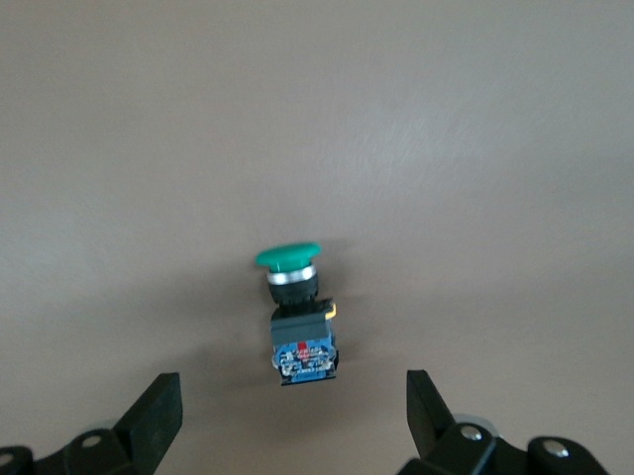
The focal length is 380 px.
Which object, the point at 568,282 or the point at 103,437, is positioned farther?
the point at 568,282

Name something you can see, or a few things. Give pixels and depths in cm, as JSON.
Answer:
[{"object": "button", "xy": [298, 313], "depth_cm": 22.0}]

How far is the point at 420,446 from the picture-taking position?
12.9cm

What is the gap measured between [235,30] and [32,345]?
243 millimetres

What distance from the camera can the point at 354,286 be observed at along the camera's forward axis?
0.240 meters

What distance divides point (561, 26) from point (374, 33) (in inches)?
4.33

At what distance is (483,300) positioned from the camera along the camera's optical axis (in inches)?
9.33

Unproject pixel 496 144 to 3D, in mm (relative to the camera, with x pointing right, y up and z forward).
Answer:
(108, 57, 231)

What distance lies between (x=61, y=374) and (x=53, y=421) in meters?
0.032

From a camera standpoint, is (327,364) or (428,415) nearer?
(428,415)

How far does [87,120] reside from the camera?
240 millimetres

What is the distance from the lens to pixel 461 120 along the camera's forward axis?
23.1 cm

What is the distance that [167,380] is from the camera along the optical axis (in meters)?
0.141

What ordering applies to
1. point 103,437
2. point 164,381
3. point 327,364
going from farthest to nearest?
1. point 327,364
2. point 164,381
3. point 103,437

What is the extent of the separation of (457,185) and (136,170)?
0.200 meters

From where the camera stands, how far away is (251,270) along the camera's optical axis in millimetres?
242

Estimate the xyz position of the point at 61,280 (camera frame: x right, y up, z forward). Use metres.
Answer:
(-0.167, -0.027, 0.247)

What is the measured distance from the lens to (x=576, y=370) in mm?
237
